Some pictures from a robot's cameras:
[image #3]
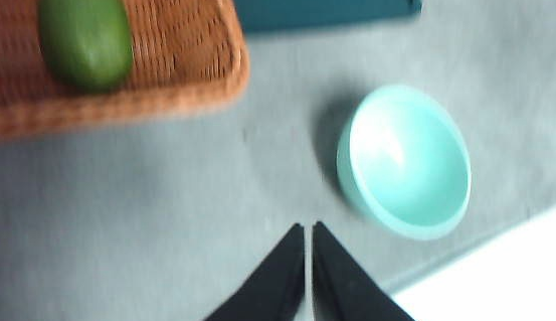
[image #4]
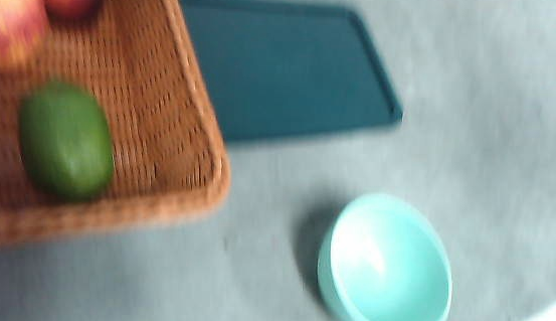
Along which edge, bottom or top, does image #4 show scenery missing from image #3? Top
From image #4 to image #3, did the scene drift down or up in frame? Up
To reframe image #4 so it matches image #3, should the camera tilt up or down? Down
